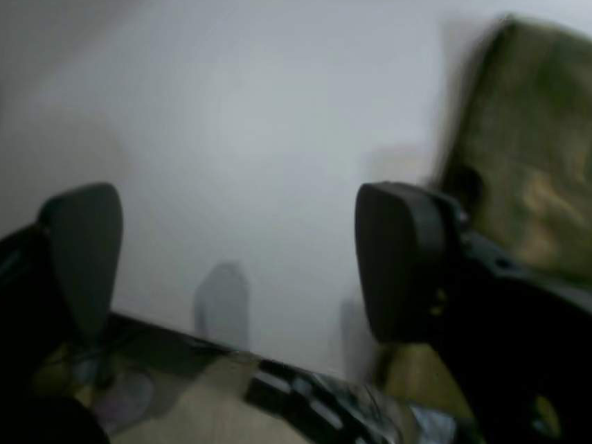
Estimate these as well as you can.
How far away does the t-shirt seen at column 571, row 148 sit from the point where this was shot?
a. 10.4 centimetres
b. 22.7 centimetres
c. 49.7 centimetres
b
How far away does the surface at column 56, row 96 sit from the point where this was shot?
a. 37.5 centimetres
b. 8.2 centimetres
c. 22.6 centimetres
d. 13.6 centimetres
c
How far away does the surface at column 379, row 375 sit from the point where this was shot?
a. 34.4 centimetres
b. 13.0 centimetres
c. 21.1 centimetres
c
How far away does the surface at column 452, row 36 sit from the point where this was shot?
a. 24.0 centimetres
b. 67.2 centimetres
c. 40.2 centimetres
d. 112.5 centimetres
a
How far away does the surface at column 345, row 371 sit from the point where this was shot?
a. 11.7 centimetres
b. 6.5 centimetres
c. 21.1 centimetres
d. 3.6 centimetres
c
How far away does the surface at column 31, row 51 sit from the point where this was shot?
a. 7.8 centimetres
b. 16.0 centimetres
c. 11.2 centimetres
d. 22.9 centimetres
d
